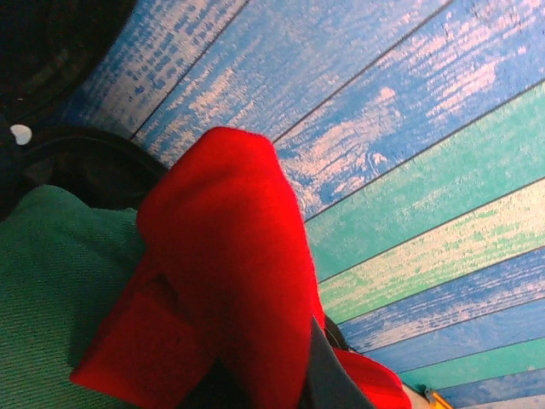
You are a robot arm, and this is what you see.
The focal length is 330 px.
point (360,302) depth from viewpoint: 46 cm
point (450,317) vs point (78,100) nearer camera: point (78,100)
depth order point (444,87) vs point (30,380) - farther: point (444,87)
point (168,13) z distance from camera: 24 cm
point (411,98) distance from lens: 27 cm
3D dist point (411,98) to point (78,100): 29 cm
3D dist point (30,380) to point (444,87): 31 cm
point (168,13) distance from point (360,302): 40 cm
